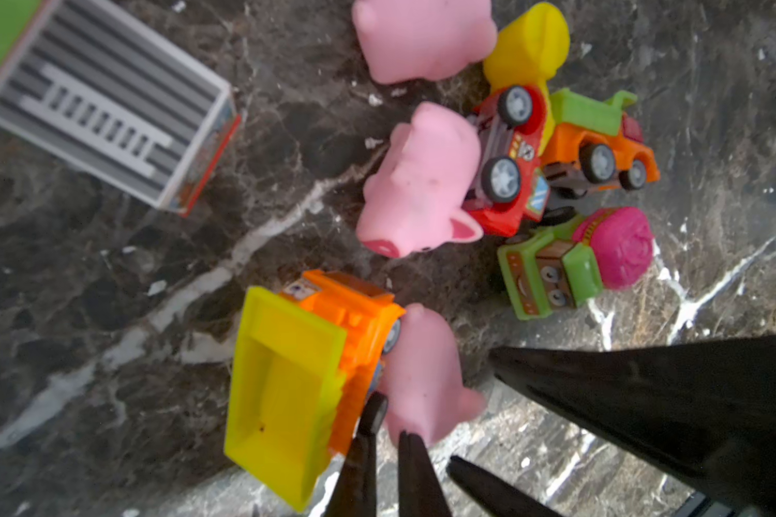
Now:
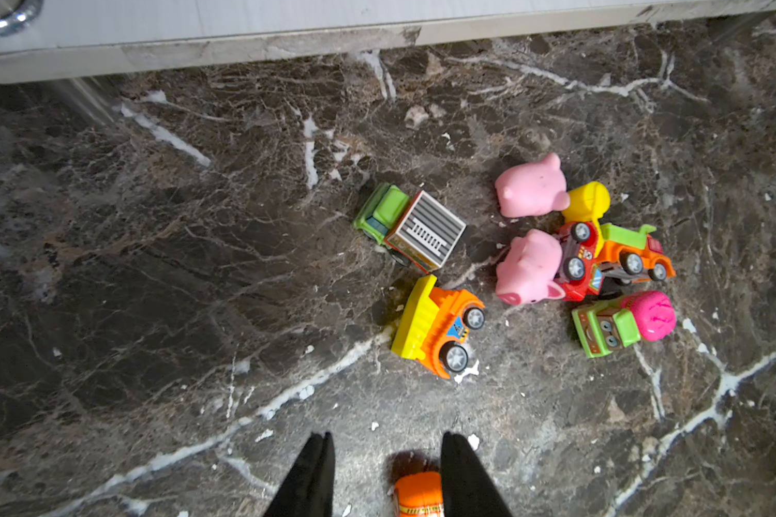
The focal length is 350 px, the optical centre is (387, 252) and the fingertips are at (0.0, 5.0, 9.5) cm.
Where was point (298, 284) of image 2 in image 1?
out of view
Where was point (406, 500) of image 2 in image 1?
out of view
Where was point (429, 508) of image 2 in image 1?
out of view
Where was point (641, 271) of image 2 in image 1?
[611, 175]
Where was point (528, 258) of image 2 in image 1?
[410, 165]
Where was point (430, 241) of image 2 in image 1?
[122, 140]
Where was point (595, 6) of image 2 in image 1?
out of view
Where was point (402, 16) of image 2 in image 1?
out of view
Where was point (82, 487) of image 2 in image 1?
out of view
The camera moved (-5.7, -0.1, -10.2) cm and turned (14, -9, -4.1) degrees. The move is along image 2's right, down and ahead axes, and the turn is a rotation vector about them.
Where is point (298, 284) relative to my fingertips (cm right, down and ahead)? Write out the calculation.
In image 1: out of view, so can't triangulate
Depth ≈ 19.1 cm
Right of the camera = (x - centre x) * depth / focal length = (298 - 387) * 19.1 / 350 = -4.9 cm
Down from the camera = (y - centre y) * depth / focal length = (284 - 252) * 19.1 / 350 = 1.7 cm
Offset = (right, down, depth) - fingertips = (-4.9, 1.7, 19.1) - (0.0, 5.0, 9.5) = (-4.9, -3.3, 9.6) cm
Would the fingertips close on that exact spot? no
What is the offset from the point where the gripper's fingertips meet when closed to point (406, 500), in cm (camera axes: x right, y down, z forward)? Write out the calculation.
In image 1: out of view, so can't triangulate
Depth ≈ 17.3 cm
Right of the camera ≈ 0.9 cm
Down from the camera ≈ 11.6 cm
Offset = (right, down, depth) - fingertips = (0.9, 11.6, 17.3) - (0.0, 5.0, 9.5) = (0.9, 6.6, 7.8) cm
Would the fingertips close on that exact spot? no
